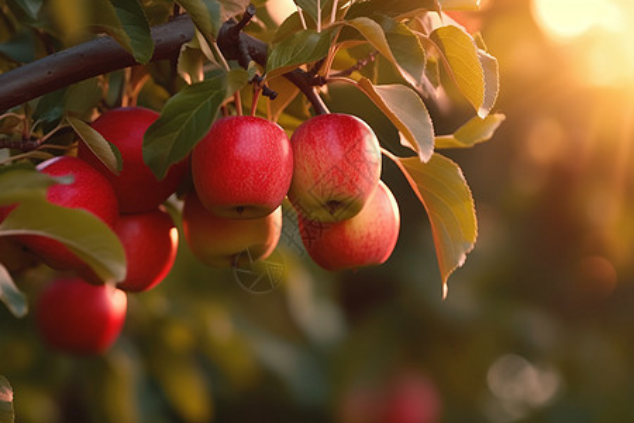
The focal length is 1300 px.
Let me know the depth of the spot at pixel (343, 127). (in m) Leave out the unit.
0.902
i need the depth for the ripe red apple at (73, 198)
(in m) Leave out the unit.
0.877
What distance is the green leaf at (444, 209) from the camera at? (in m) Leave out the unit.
0.939
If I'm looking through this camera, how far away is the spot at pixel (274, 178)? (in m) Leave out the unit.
0.881
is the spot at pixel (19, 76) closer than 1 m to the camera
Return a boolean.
true
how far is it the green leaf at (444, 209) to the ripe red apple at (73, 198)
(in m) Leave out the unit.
0.263
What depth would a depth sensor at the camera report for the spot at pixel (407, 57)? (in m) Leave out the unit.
0.846
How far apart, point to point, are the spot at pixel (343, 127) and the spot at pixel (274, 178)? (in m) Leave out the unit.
0.063
